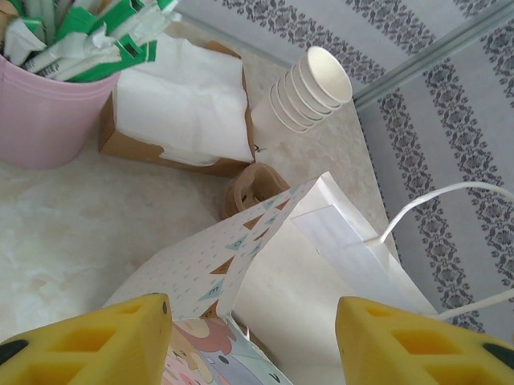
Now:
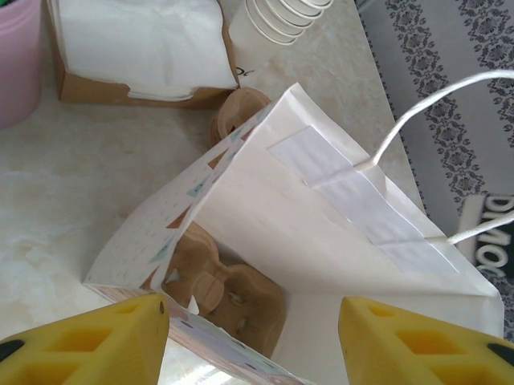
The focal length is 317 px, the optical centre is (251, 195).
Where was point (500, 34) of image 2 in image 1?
[475, 146]
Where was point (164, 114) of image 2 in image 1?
[185, 175]
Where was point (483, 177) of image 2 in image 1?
[464, 270]
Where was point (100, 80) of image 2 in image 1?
[141, 140]
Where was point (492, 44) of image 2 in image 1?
[469, 154]
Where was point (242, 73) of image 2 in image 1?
[256, 149]
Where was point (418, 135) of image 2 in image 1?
[405, 222]
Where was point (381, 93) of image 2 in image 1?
[373, 182]
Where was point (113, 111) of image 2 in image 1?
[142, 167]
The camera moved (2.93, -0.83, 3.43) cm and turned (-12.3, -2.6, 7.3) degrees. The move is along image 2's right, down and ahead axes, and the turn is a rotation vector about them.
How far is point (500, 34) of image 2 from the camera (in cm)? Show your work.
Same point in image 1: (475, 146)
Lens distortion: small
Without the rotation = (475, 146) rotated by (12.3, 2.6, -7.3) degrees = (501, 37)
Disparity in y = 37 − 34 = 3 px, too small to triangulate
Depth ≈ 61.6 cm
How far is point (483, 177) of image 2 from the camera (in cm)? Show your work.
Same point in image 1: (464, 270)
Lens distortion: small
Without the rotation = (464, 270) rotated by (12.3, 2.6, -7.3) degrees = (485, 173)
Disparity in y = 173 − 177 = -4 px, too small to triangulate
Depth ≈ 67.3 cm
